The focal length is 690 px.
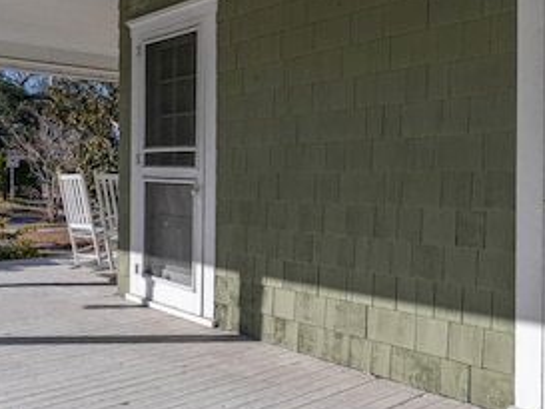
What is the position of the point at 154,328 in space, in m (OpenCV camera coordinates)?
(-0.81, 0.83, 4.70)

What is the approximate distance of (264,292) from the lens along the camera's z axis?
438 centimetres

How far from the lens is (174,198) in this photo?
521cm

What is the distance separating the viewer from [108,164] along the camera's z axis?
469 inches

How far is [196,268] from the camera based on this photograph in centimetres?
490

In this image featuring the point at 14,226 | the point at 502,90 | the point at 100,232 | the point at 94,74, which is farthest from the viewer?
the point at 14,226

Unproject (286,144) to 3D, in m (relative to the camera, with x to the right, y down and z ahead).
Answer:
(0.08, -0.37, 4.20)

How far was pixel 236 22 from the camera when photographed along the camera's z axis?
4.54 meters

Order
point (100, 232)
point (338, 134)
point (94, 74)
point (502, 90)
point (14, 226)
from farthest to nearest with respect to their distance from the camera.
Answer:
point (14, 226)
point (94, 74)
point (100, 232)
point (338, 134)
point (502, 90)

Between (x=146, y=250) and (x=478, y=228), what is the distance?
309 centimetres

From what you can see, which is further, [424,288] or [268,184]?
[268,184]

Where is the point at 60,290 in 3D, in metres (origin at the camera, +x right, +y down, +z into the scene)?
(-1.91, 0.76, 6.18)

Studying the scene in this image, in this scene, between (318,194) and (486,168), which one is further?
(318,194)

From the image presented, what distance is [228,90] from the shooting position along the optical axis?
463 centimetres

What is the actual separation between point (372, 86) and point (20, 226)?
11401 millimetres

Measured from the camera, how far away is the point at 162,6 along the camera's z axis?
5.19 meters

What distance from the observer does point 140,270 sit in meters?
5.58

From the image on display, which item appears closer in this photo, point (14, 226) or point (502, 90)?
point (502, 90)

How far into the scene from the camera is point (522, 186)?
2.94m

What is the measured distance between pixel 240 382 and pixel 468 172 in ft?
4.99

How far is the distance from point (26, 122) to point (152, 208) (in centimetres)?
1199

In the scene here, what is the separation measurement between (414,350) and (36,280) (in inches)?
176

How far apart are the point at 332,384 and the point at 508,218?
122 cm
